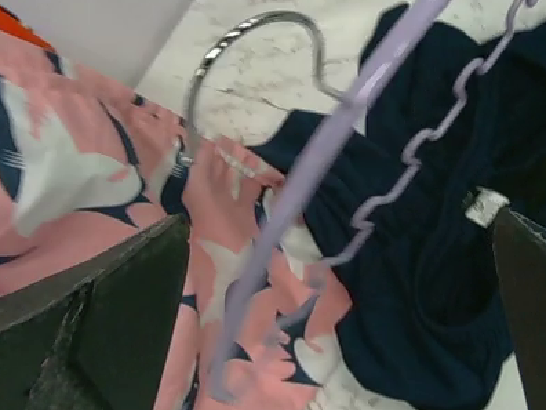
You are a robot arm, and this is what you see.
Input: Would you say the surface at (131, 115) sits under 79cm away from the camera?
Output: Yes
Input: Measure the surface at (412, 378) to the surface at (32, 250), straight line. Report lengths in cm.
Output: 29.0
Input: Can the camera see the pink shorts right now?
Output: Yes
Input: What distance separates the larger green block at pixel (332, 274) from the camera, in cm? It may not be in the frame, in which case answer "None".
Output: None
